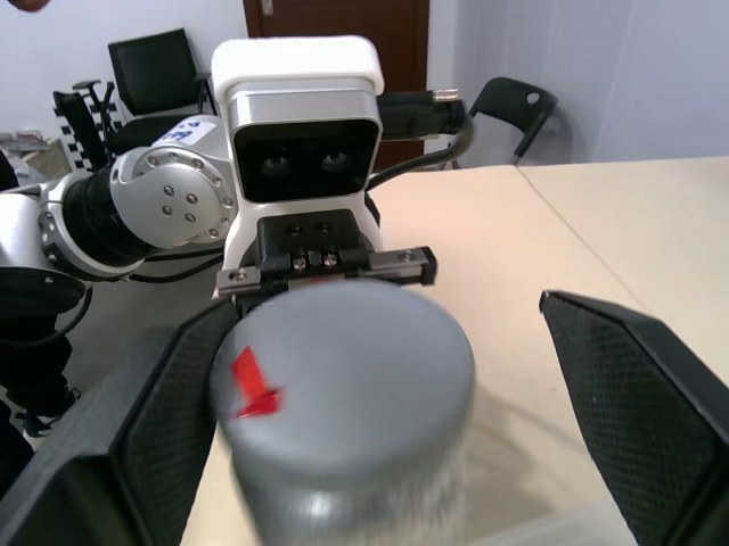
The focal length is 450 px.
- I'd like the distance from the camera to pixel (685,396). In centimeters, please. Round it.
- Around 6 cm.
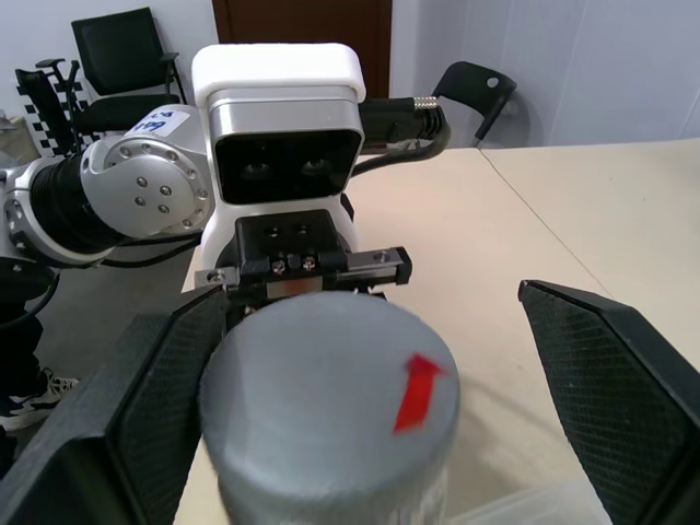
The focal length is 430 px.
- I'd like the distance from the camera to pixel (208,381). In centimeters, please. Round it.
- Around 8 cm.
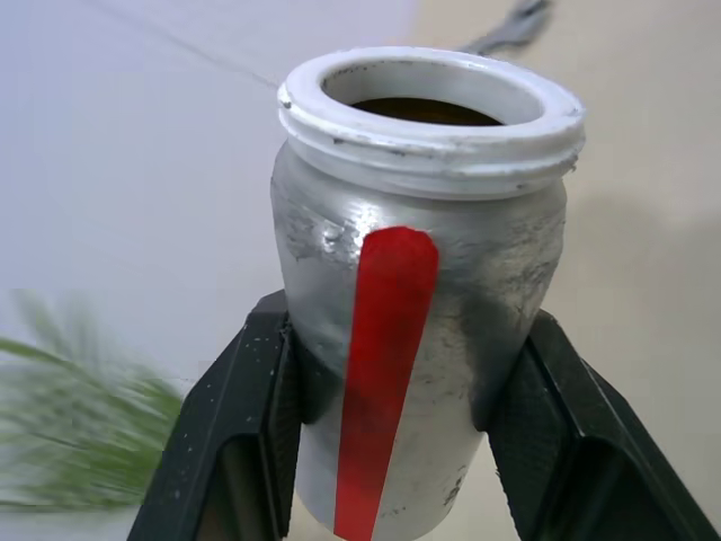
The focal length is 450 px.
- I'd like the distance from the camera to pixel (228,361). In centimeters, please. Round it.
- Around 7 cm.
